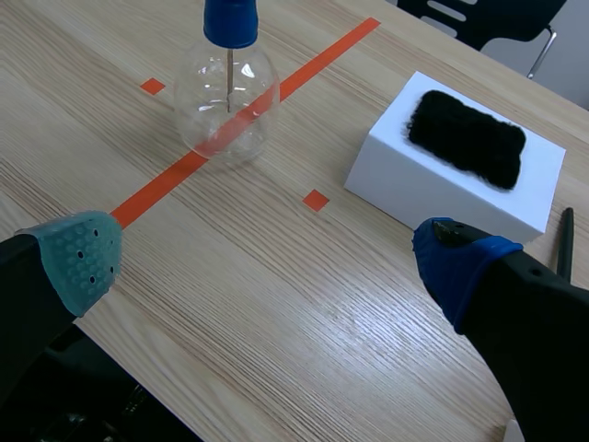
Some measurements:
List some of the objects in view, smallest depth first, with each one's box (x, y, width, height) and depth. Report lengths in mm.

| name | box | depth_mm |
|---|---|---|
| clear plastic bottle | [174, 0, 105, 162] | 280 |
| black furry pad | [408, 90, 117, 100] | 297 |
| white box | [345, 72, 220, 171] | 305 |

